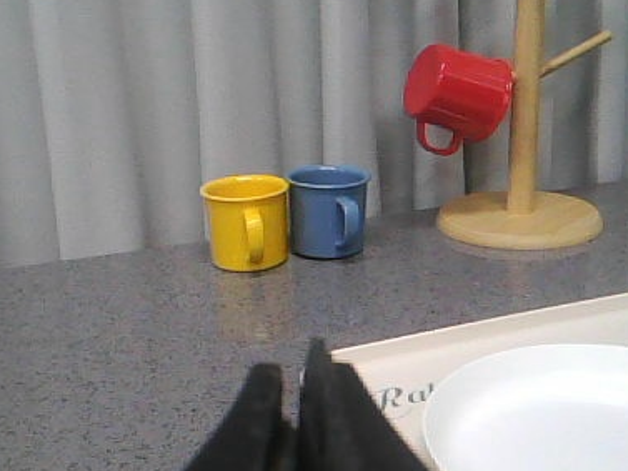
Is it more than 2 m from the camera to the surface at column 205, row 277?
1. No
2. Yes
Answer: 1
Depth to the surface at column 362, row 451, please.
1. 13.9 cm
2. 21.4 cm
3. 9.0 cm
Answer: 3
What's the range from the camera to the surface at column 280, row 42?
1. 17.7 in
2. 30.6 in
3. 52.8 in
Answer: 2
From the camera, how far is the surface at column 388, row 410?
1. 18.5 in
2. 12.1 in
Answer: 1
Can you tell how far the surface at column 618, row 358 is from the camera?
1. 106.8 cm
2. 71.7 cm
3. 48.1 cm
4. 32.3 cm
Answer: 3
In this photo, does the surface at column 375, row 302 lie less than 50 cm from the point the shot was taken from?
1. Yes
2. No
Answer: 2
